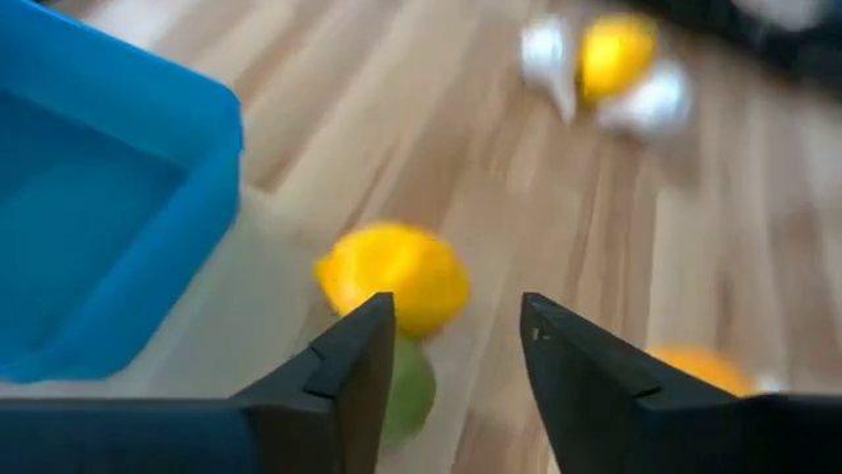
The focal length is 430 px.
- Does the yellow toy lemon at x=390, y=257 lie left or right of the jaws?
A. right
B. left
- B. left
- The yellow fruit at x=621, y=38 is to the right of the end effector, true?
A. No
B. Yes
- B. Yes
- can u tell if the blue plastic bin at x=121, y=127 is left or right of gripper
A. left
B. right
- A. left
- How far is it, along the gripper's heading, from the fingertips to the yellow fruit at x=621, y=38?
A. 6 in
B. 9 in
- B. 9 in
